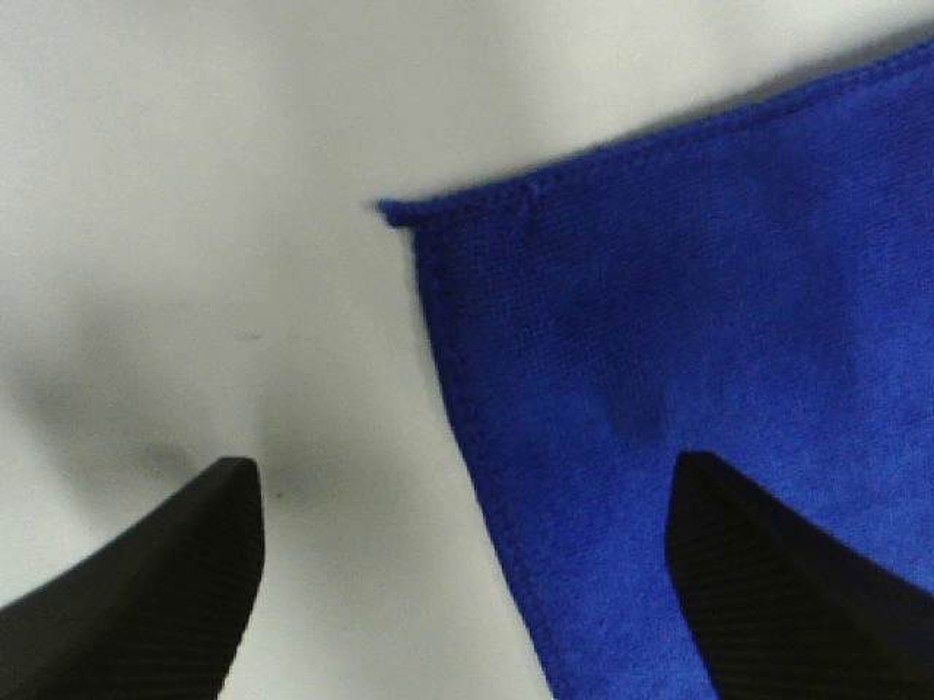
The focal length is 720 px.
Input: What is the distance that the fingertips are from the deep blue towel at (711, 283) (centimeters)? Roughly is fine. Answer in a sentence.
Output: Measured from the fingertips, the deep blue towel at (711, 283) is 6 centimetres away.
